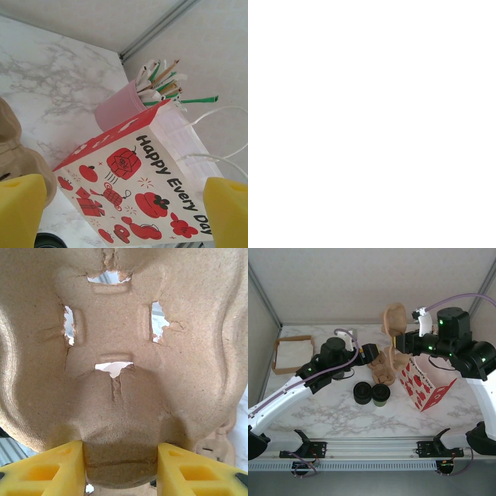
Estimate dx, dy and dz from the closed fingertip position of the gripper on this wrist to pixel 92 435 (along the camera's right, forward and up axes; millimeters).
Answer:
(-12, -9, 11)

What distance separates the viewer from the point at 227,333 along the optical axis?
0.244ft

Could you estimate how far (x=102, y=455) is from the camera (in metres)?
0.085

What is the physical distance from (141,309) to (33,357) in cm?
5.6

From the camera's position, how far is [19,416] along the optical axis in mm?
79

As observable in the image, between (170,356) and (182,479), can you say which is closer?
(182,479)

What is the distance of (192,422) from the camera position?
0.287 ft

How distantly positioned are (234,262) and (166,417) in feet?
0.208

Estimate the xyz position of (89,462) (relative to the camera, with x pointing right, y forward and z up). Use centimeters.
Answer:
(-1.5, 8.5, -3.8)

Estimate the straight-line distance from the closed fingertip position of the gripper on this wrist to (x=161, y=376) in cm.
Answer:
4.2

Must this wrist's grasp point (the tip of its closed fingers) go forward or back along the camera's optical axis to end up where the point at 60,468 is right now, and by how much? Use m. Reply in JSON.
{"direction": "back", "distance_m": 0.026}

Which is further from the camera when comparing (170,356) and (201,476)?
(170,356)

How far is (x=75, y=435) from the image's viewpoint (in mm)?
88

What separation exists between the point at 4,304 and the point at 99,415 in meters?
0.055

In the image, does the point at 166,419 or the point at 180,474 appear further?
the point at 166,419

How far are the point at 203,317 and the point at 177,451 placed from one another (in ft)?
0.174

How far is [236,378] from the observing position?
3.11 inches

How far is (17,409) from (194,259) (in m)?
0.088

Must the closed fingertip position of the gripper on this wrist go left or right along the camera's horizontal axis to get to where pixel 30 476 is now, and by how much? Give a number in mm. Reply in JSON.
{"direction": "left", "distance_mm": 29}

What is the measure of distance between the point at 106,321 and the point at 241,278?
59 mm

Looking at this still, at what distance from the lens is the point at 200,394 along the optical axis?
3.44 inches

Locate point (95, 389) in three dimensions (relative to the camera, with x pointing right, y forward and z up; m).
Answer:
(-0.014, 0.098, -0.009)

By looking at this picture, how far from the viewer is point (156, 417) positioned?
3.52 inches

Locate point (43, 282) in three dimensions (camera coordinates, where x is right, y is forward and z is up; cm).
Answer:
(-3.3, 8.3, 3.7)

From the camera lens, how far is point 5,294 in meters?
0.069
